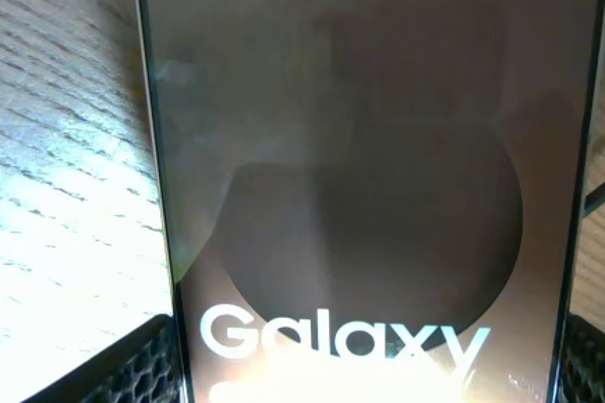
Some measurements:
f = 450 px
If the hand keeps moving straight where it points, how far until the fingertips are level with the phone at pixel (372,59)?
0.006 meters along the approach axis.

